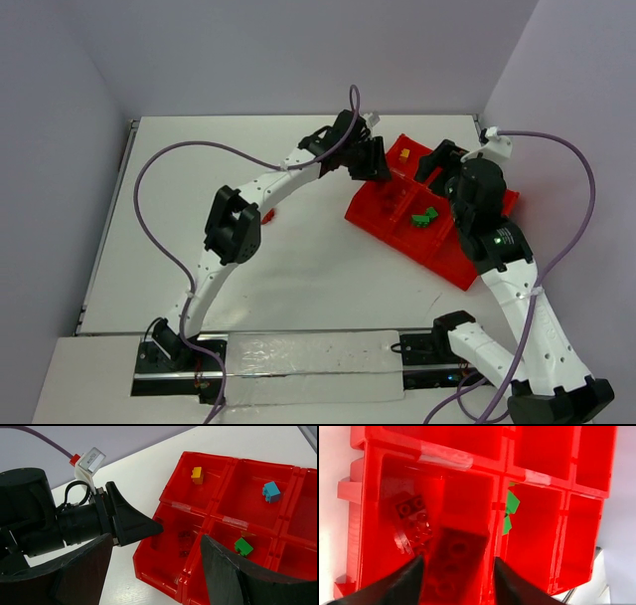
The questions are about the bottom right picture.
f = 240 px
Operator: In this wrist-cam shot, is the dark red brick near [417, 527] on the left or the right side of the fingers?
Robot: left
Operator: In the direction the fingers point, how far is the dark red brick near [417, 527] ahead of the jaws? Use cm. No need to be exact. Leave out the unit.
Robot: 7
